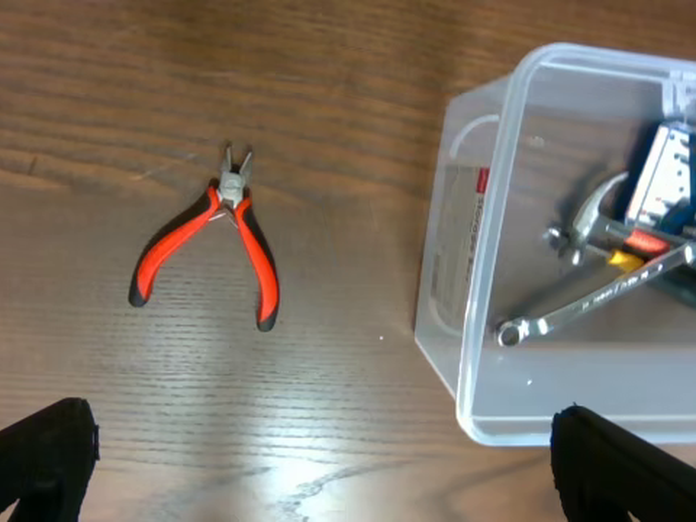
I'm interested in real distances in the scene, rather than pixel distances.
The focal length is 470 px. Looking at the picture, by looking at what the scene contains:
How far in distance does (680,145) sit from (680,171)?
1.8 cm

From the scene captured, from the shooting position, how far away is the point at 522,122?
30.3cm

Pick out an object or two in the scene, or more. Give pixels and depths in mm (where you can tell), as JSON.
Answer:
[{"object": "container", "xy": [496, 363]}, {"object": "wrench", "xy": [598, 296], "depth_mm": 323}, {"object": "pliers", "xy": [232, 189], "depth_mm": 266}]

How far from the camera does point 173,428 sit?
29.9cm

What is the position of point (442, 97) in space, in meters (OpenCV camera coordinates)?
(0.058, -0.100, 0.290)

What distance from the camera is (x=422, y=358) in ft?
1.073

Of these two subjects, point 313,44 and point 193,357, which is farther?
point 193,357

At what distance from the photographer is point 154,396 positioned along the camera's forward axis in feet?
0.956

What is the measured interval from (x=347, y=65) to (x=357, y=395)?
0.692ft

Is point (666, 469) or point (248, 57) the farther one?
point (248, 57)

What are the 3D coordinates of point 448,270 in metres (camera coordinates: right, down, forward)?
(0.054, 0.005, 0.259)

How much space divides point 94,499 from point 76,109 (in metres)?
0.245

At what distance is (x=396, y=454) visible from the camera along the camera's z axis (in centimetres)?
33.9

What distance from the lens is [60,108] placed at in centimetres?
24.6

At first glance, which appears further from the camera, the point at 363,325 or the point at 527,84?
the point at 363,325

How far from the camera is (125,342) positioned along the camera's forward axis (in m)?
0.280

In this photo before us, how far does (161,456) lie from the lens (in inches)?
11.85

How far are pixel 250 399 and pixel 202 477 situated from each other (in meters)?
0.065
